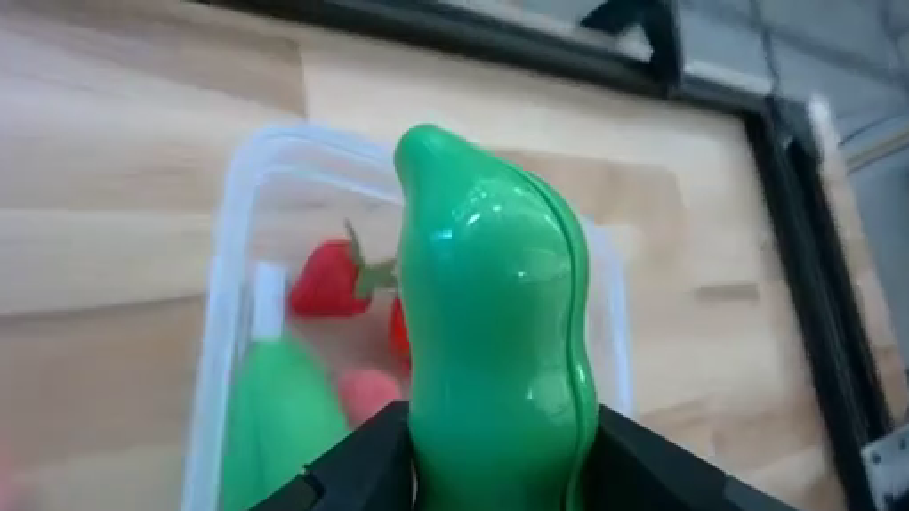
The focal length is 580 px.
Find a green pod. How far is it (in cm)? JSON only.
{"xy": [491, 250], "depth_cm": 8.2}
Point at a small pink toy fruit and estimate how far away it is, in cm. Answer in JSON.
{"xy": [369, 389], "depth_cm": 24.3}
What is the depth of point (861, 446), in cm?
50.3
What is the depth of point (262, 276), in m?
0.257
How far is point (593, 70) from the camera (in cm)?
42.6
